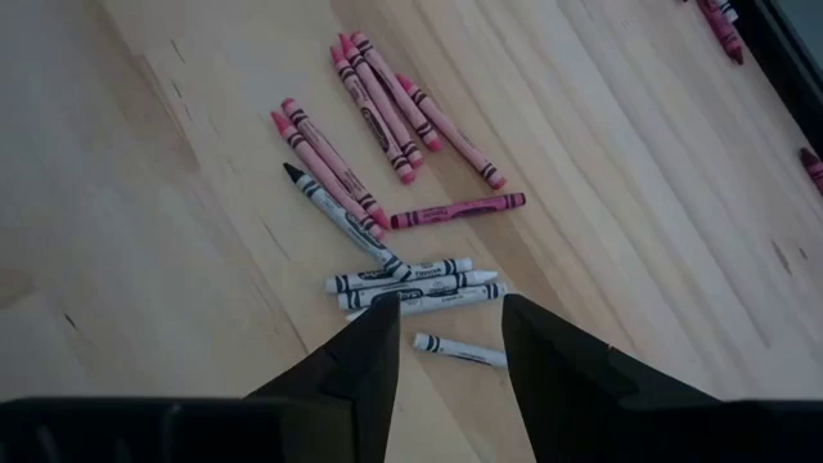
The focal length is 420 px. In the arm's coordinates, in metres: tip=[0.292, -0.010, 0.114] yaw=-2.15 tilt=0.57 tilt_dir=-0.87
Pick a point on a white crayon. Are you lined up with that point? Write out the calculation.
White crayon: at (418, 288)
Going straight down, the gripper lands at: (394, 307)
Offset right in the picture ≈ 0.012 m
Offset up in the picture ≈ 0.010 m
Picture right, in the arm's axes = (cos(yaw), sin(yaw)) = (cos(-2.15), sin(-2.15)) = (-0.547, -0.837)
Picture up, in the arm's axes = (-sin(yaw), cos(yaw)) = (0.837, -0.547)
Move = offset right * picture right + offset up * picture up = 0.012 * (-0.547, -0.837) + 0.010 * (0.837, -0.547) = (0.002, -0.016) m
Target = tip + move = (0.292, -0.010) + (0.002, -0.016) = (0.294, -0.026) m
Distance to move = sqrt(0.002^2 + (-0.016)^2) = 0.016 m
Lined up (within 0.02 m)? 0.016 < 0.02, so yes
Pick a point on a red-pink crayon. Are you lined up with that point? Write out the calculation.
Red-pink crayon: at (490, 174)
Going straight down, the gripper lands at: (394, 307)
Offset right in the picture ≈ 0.056 m
Offset up in the picture ≈ 0.079 m
Picture right, in the arm's axes = (cos(yaw), sin(yaw)) = (cos(-2.15), sin(-2.15)) = (-0.547, -0.837)
Picture up, in the arm's axes = (-sin(yaw), cos(yaw)) = (0.837, -0.547)
Move = offset right * picture right + offset up * picture up = 0.056 * (-0.547, -0.837) + 0.079 * (0.837, -0.547) = (0.035, -0.090) m
Target = tip + move = (0.292, -0.010) + (0.035, -0.090) = (0.327, -0.100) m
Distance to move = sqrt(0.035^2 + (-0.090)^2) = 0.097 m
Lined up (within 0.02 m)? 0.097 >= 0.02, so no
